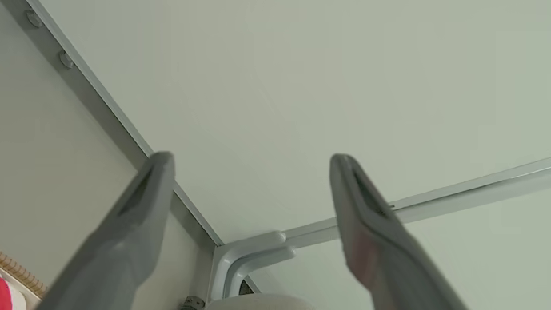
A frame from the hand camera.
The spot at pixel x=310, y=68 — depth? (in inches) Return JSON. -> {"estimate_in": 27.3}
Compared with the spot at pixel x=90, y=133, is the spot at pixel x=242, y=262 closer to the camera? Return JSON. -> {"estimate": false}
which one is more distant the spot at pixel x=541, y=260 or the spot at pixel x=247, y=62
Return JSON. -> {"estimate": "spot at pixel x=541, y=260"}
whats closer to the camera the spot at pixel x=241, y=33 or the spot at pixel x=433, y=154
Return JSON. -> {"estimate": "spot at pixel x=241, y=33"}
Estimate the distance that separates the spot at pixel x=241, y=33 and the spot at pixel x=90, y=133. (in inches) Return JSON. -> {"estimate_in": 14.5}
